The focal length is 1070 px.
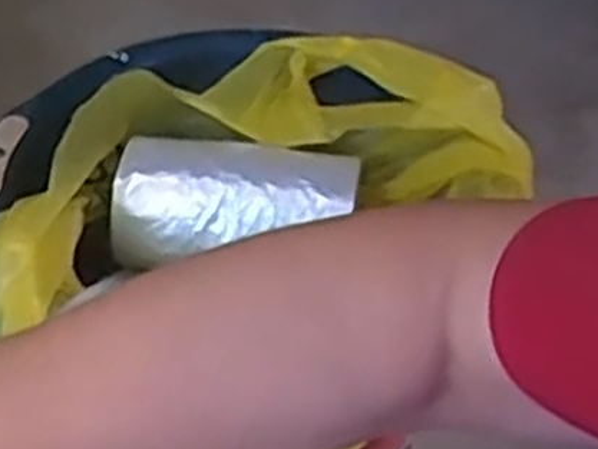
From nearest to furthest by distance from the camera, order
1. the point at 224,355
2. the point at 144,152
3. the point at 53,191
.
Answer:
the point at 224,355, the point at 53,191, the point at 144,152

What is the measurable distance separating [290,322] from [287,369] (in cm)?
1.6

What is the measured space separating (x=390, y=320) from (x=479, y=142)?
0.35 metres

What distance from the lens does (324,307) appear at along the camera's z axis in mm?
349

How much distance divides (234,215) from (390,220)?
0.34 m

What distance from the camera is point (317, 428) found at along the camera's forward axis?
0.36 meters

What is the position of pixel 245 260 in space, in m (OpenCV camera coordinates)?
(-0.018, 0.012, 0.364)

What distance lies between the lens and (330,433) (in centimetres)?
36.8

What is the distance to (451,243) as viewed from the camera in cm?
36.4

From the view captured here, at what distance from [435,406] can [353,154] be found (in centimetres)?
37.1

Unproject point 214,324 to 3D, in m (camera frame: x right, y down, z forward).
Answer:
(-0.027, 0.032, 0.345)

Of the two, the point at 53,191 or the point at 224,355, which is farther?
the point at 53,191

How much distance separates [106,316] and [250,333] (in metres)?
0.05

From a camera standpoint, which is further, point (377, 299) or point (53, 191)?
point (53, 191)

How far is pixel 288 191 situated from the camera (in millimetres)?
693

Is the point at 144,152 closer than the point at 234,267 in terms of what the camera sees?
No

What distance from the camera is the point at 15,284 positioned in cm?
58.0

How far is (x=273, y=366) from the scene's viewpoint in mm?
348

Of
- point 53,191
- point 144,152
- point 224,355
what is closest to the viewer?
point 224,355

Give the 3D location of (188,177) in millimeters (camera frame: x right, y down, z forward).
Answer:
(-73, -31, 707)

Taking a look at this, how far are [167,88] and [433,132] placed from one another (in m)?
0.18

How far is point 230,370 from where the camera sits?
34.6cm

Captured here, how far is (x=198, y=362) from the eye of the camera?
34.3 centimetres
